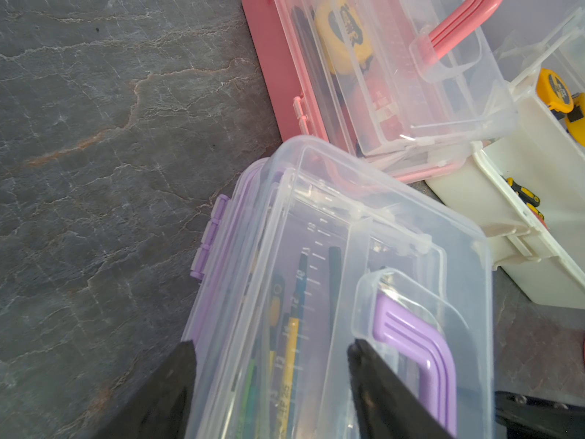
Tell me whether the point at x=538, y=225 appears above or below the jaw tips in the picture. The point at x=538, y=225 appears above the jaw tips in the picture.
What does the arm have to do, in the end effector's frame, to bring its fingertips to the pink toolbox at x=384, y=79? Move the gripper 8.4 cm right, 9.0 cm up and 13.5 cm forward.
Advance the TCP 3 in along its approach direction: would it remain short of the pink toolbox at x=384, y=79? Yes
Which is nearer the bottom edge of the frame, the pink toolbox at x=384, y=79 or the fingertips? The fingertips are nearer the bottom of the frame than the pink toolbox at x=384, y=79.
